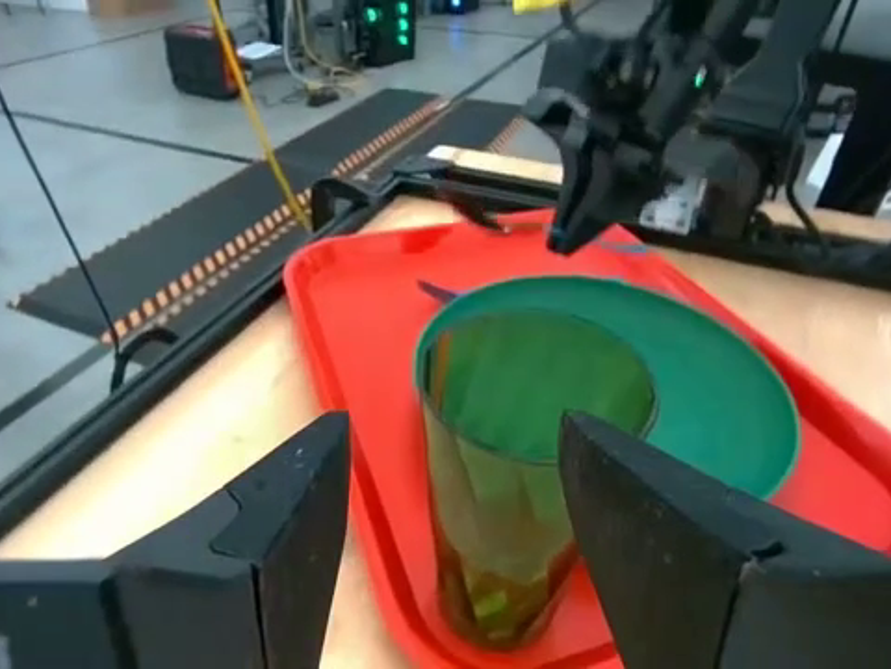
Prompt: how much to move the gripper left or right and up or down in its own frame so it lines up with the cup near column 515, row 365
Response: 4.2cm to the right, then 4.9cm down.

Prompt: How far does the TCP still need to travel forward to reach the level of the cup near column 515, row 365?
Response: 15.8cm.

